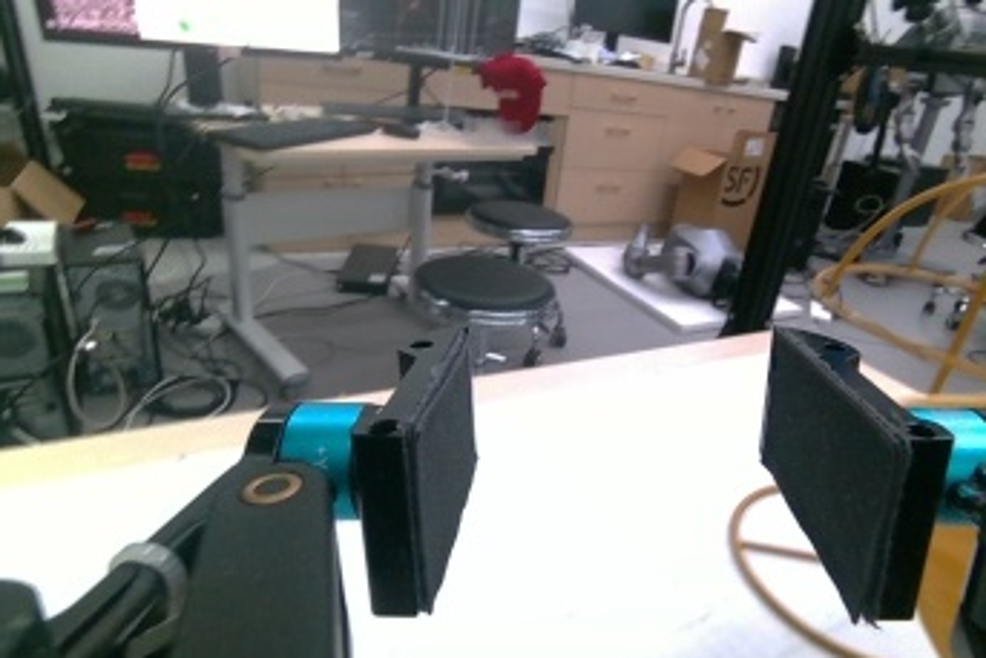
Please, the length of the hat at (x=513, y=76)? Reply in plain English.
=> Approximately 20 cm.
Could you tell me the width of the hat at (x=513, y=76)? Reply in plain English.
=> Looks like 13 cm.
Could you estimate how far the hat at (x=513, y=76) is from the camera? Reply in plain English.
=> I'd say 168 cm.
